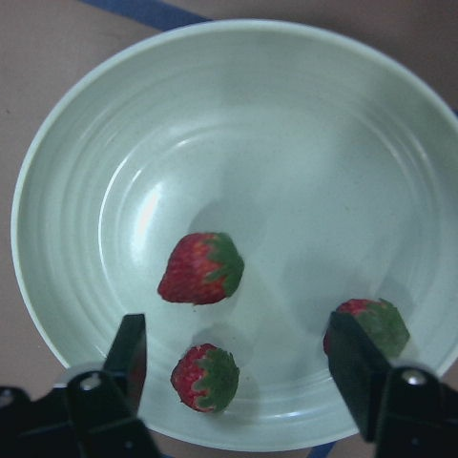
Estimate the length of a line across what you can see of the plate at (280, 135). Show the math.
Actual size ≈ 19.0 cm
Opposite edges: (67, 93), (444, 370)
Size in pixels = √((444 − 67)² + (370 − 93)²) = 468 px
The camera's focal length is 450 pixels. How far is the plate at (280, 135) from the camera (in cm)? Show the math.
Distance = focal length × actual size / size in pixels = 450 × 19.0 / 468 = 18.3 cm
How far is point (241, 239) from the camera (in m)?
0.202
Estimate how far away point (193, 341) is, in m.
0.227
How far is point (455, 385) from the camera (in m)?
0.226
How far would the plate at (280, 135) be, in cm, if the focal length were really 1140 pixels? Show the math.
Distance = focal length × actual size / size in pixels = 1140 × 19.0 / 468 = 46.3 cm
